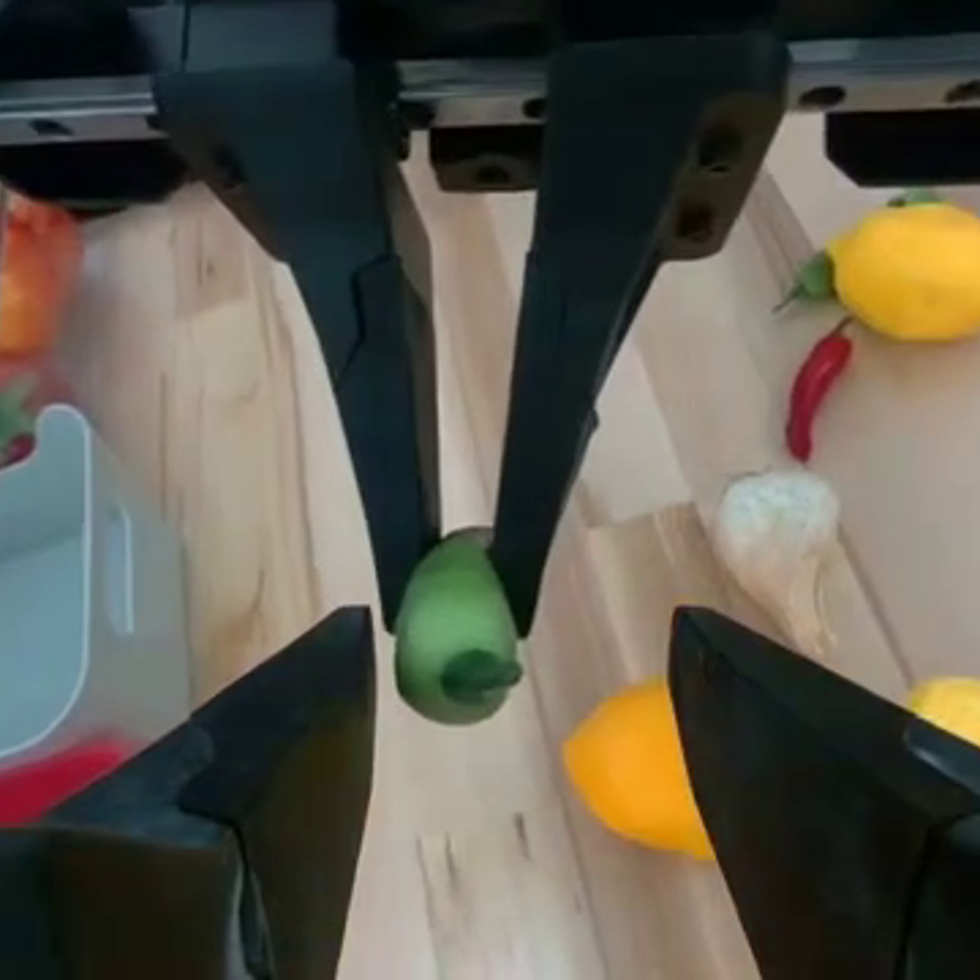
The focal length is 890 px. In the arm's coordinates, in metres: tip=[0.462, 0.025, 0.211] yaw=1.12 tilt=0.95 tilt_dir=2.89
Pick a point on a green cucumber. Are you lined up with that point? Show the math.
Green cucumber: pixel (461, 671)
Spot straight below the gripper: (522, 652)
Error right in the picture: about -0.005 m
Error up in the picture: about -0.006 m
Picture right, in the arm's axes = (cos(yaw), sin(yaw)) = (cos(1.12), sin(1.12)) = (0.436, 0.900)
Picture up, in the arm's axes = (-sin(yaw), cos(yaw)) = (-0.900, 0.436)
Move = error right * picture right + error up * picture up = -0.005 * (0.436, 0.900) + (-0.006) * (-0.900, 0.436) = (0.003, -0.007) m
Target = tip + move = (0.462, 0.025) + (0.003, -0.007) = (0.465, 0.018) m
Length of the move = sqrt(0.003^2 + (-0.007)^2) = 0.008 m
Lined up (within 0.02 m)? 0.008 < 0.02, so yes
